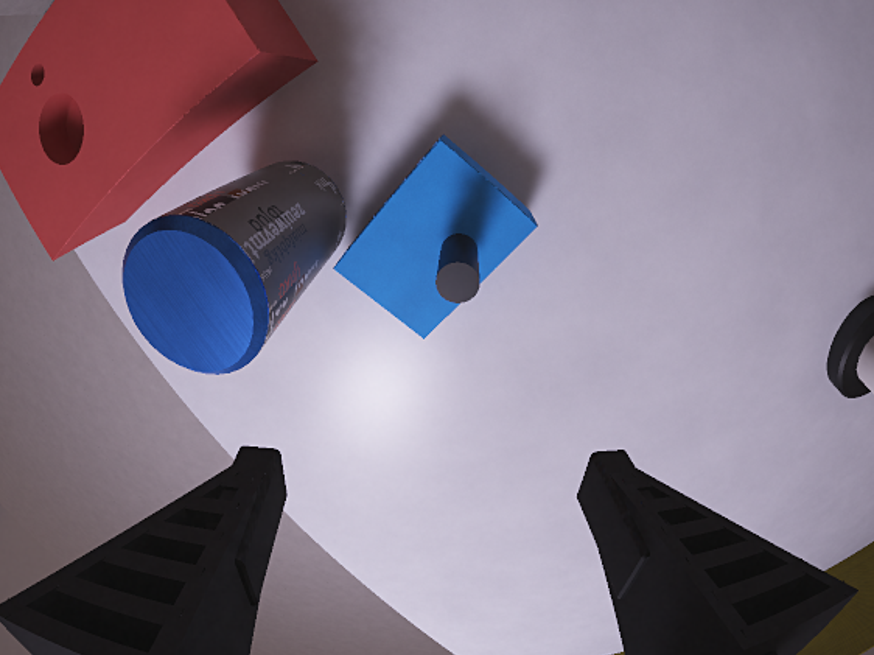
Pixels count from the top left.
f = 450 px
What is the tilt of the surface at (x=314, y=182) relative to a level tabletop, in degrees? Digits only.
90
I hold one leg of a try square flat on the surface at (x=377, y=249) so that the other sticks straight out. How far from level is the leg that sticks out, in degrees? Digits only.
90
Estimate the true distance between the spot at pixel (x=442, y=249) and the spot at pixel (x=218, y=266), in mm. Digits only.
107
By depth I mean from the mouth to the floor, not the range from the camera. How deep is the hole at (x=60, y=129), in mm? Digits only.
22
